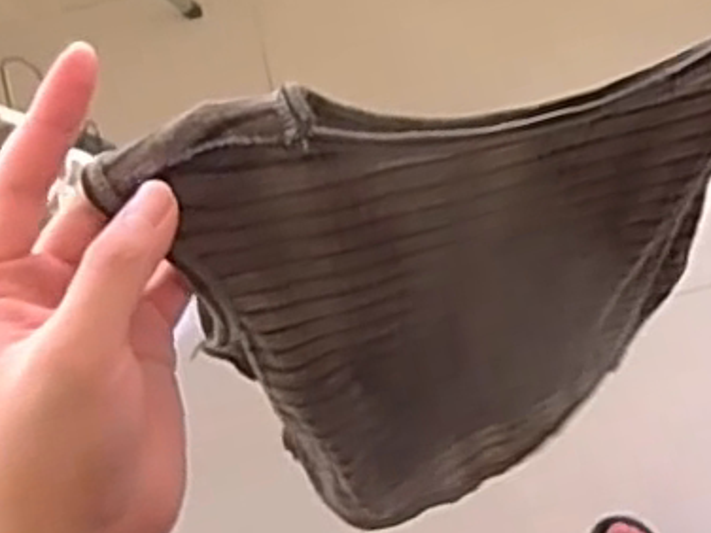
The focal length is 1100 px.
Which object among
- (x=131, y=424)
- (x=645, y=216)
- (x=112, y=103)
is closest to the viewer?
(x=131, y=424)

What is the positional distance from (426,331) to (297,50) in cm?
149.5

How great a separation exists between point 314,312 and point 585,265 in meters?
0.14

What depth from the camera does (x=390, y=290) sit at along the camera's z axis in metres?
0.48

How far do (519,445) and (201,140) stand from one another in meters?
0.38

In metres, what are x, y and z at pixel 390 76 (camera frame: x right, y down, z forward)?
(0.064, -0.349, 2.003)

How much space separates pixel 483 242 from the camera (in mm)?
477

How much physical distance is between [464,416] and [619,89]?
254 mm

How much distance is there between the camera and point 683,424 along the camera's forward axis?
1448 millimetres

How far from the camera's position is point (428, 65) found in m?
2.01

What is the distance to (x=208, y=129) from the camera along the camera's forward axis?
370 millimetres

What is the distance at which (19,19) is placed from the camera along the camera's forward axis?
6.094 feet

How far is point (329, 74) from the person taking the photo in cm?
199.0

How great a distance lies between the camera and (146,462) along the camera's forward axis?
369 millimetres

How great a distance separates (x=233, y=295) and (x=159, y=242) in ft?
0.26

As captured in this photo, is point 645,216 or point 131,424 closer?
point 131,424

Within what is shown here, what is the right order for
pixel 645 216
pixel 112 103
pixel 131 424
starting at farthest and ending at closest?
pixel 112 103 > pixel 645 216 > pixel 131 424

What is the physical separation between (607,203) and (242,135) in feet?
0.60

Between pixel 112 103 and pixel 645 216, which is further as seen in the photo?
pixel 112 103

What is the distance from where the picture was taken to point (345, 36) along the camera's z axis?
1966 mm

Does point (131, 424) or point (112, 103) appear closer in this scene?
point (131, 424)

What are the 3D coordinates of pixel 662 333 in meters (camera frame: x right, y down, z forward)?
(0.407, 0.088, 1.448)

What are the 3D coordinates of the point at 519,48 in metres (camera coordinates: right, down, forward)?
(0.304, -0.406, 2.008)
